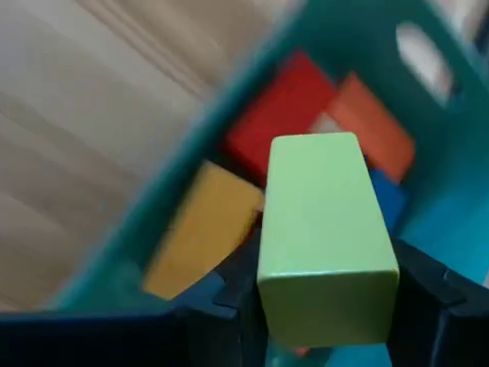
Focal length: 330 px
estimated width of the light green block @ column 328, row 275 = 0.029m
direct distance the blue block @ column 391, row 197–the light green block @ column 328, row 275 = 0.138m
the light green block @ column 328, row 275 observed depth = 0.070m
length estimate for the light green block @ column 328, row 275 = 0.065m
